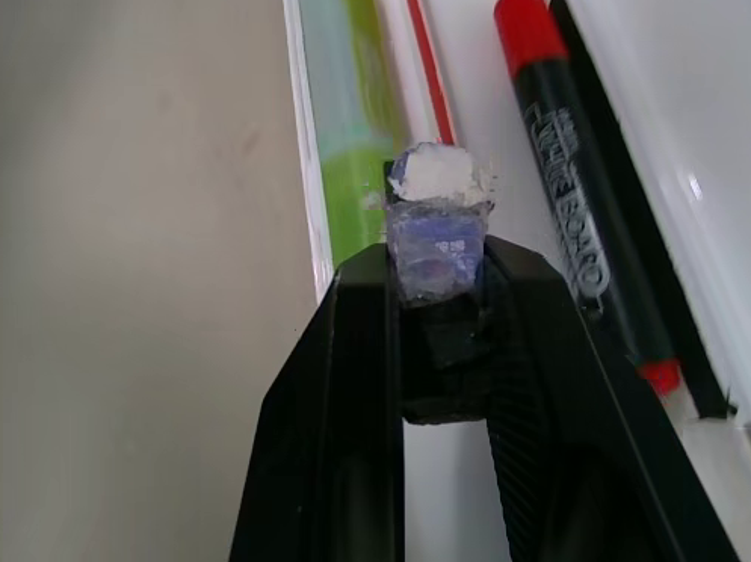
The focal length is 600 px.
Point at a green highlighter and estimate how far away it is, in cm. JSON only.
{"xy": [357, 115], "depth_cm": 16.4}
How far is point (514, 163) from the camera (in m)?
0.186
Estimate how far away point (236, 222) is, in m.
0.173
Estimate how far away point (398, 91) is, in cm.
18.9
